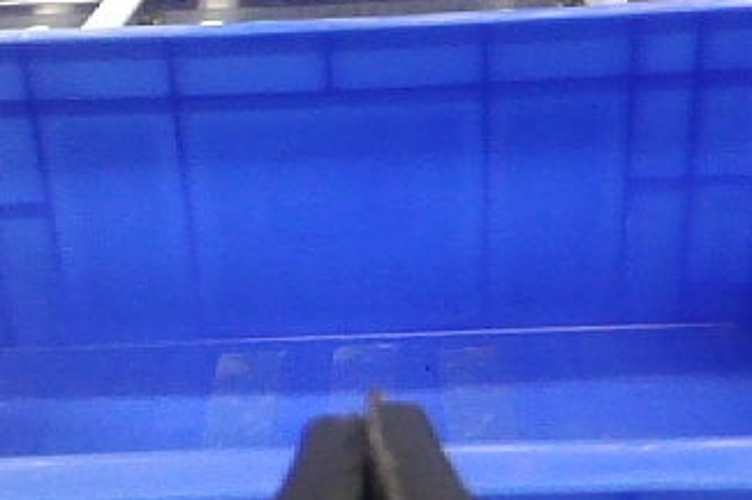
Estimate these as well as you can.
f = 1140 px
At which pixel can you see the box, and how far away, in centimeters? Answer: <75, 482>, 22 cm
